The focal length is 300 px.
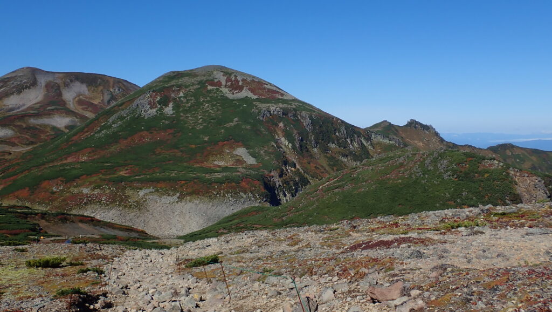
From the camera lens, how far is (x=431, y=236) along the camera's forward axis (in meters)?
26.5

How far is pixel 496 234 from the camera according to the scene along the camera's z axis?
23656 millimetres

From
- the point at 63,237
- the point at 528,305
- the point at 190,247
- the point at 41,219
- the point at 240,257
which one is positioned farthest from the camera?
the point at 41,219

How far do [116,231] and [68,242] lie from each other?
986 inches

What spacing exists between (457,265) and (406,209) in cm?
3140

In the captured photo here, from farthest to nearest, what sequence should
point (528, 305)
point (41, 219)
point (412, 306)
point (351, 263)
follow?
point (41, 219), point (351, 263), point (412, 306), point (528, 305)

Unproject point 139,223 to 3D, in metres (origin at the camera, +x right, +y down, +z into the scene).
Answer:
(-36.04, 17.91, 78.69)

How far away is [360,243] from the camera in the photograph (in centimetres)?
2795

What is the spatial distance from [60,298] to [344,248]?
2202 cm

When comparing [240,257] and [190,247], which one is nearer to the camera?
[240,257]

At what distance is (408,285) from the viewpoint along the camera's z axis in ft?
48.4

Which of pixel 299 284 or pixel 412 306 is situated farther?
pixel 299 284

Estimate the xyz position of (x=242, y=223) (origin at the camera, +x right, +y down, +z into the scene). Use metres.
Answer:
(-7.45, 14.85, 65.75)

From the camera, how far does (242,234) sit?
47.0 m

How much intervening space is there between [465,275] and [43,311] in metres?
23.1

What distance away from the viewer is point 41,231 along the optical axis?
2114 inches

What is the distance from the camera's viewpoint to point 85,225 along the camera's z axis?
211 ft

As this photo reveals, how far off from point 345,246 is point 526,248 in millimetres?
13477

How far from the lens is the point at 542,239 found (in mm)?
20312

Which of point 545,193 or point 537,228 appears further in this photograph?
point 545,193

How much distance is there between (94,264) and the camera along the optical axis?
30.9 m

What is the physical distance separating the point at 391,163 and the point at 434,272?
48.2 meters

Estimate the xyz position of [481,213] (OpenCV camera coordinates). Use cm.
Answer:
(2346, 655, 3391)
